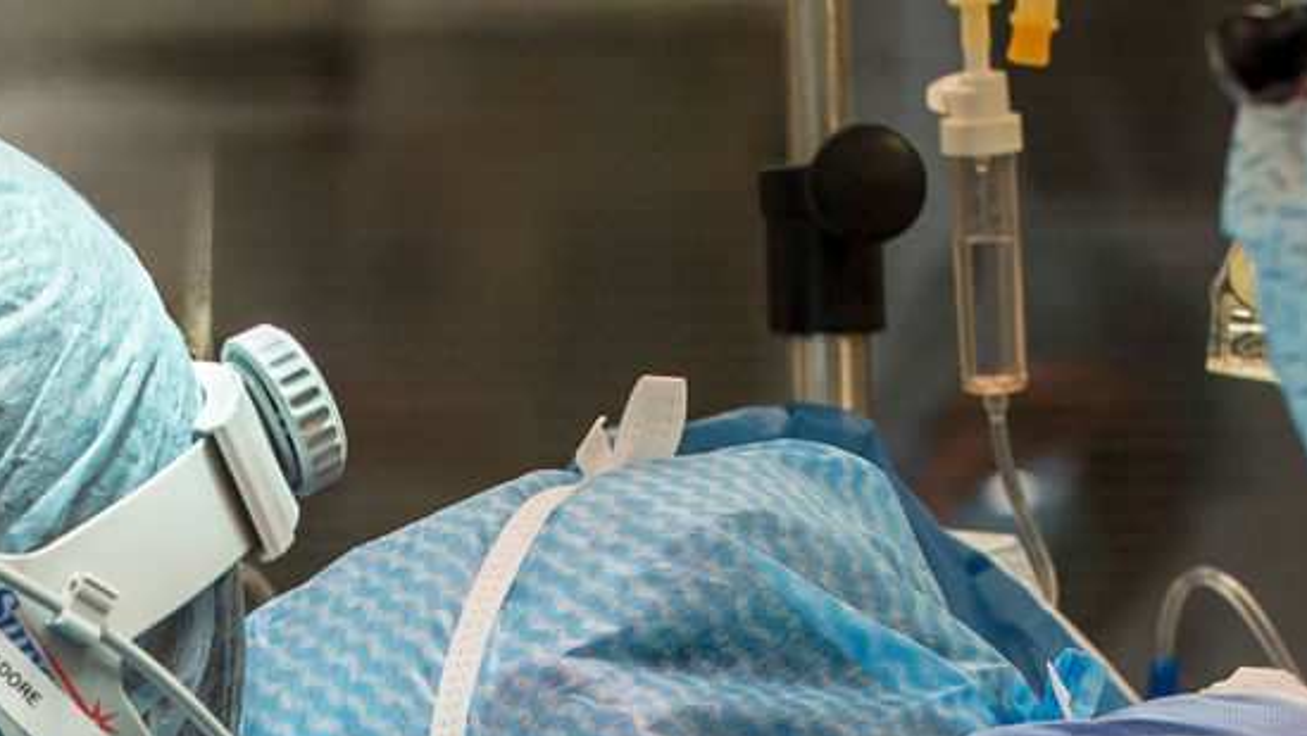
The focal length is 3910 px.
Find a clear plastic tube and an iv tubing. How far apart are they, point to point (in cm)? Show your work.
Clear plastic tube: at (989, 275), depth ≈ 137.5 cm
Iv tubing: at (1022, 501), depth ≈ 146.8 cm
Difference across the image ≈ 7.7 cm
Depth difference = 146.8 − 137.5 = 9.3 cm
Distance = √(difference across the image² + depth difference²) = √(7.7² + 9.3²) = 12.1 cm
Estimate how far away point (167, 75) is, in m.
1.741
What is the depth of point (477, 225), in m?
1.713
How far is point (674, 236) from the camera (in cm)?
171.0
